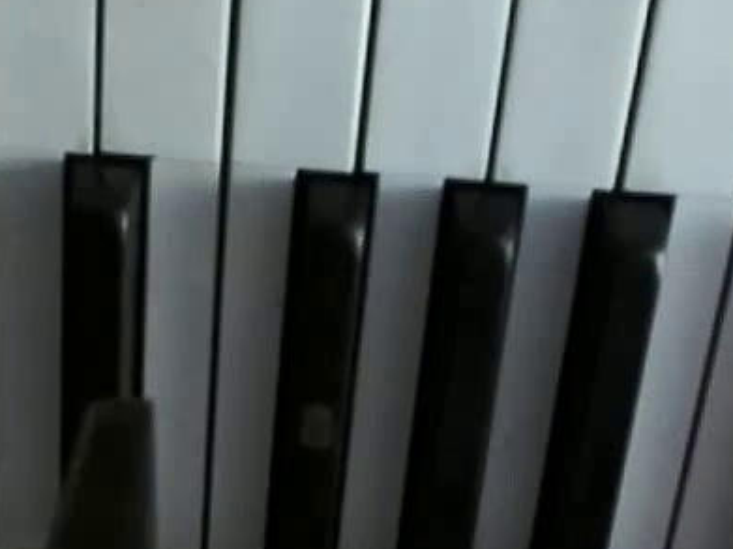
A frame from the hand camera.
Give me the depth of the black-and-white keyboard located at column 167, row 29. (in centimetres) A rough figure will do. I'd say 23 cm.
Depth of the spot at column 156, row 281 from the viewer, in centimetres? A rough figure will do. I'd estimate 25 cm.
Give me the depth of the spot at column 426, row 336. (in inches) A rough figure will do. Roughly 10 in from the viewpoint.
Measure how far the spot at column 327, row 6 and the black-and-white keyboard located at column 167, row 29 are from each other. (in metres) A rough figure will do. Roughly 0.03 m.
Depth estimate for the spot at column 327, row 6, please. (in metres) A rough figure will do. It's 0.23 m away.
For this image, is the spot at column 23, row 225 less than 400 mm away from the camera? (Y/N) Y
